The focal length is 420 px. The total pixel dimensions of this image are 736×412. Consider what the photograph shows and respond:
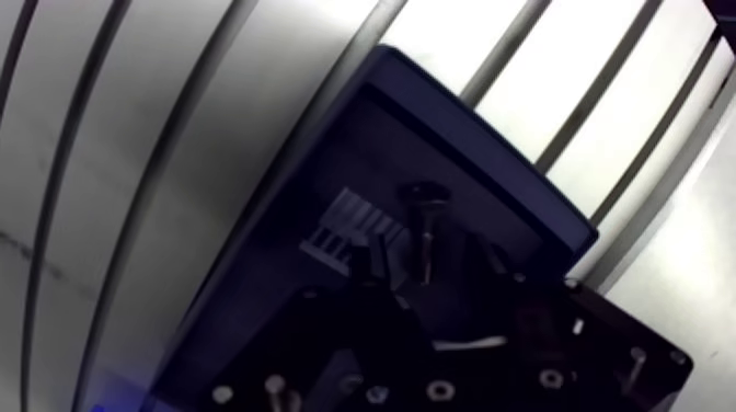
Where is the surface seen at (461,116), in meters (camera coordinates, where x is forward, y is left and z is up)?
(0.143, -0.039, 0.033)

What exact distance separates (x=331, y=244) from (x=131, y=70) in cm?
11.8

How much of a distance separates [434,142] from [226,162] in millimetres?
89

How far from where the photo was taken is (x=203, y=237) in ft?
0.62

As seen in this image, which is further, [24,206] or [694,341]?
[694,341]

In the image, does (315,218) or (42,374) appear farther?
(42,374)

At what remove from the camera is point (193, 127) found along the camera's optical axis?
16.8 centimetres

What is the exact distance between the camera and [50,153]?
168 mm

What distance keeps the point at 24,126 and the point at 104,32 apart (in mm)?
66

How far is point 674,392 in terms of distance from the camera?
0.273 ft

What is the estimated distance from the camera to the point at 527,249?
192mm

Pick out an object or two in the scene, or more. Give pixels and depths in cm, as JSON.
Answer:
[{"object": "tray floor", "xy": [328, 164], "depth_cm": 17.2}, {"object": "dark bolt", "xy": [425, 228], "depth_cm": 17.5}]

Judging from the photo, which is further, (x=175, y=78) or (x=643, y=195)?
(x=643, y=195)

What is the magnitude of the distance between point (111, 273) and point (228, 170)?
0.322ft

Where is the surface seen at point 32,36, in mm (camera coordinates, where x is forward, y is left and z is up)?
(143, 151, 82)

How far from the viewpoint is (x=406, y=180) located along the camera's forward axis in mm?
176

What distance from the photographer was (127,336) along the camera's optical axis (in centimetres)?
21.5

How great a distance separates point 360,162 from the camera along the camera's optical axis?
0.564 feet
